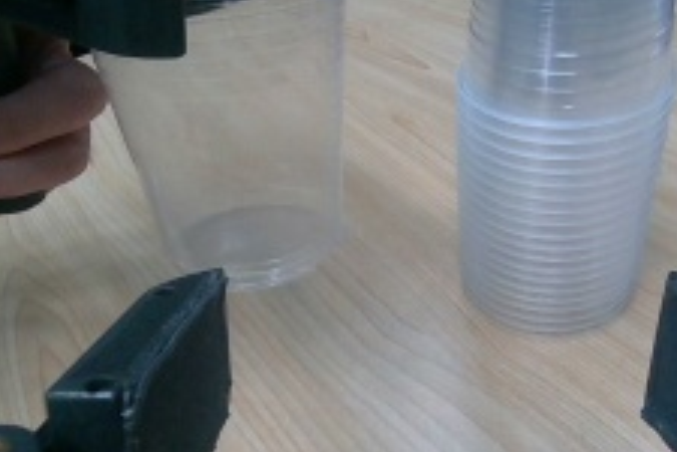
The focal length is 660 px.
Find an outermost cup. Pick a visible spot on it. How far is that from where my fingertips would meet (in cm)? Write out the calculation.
Where the fingertips would meet: pixel (426, 323), depth ≈ 11.2 cm
Outermost cup: pixel (227, 113), depth ≈ 15.4 cm
Ahead = object depth - fingertip depth = 15.4 - 11.2 = 4.2 cm
Right of the fingertips ≈ -4.4 cm
Down from the fingertips ≈ -4.7 cm
Straight-line distance = √(ahead² + right² + down²) = √(4.2² + (-4.4)² + (-4.7)²) = 7.7 cm
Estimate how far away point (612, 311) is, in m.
0.248
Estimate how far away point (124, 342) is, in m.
0.077
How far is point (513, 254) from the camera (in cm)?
23.2
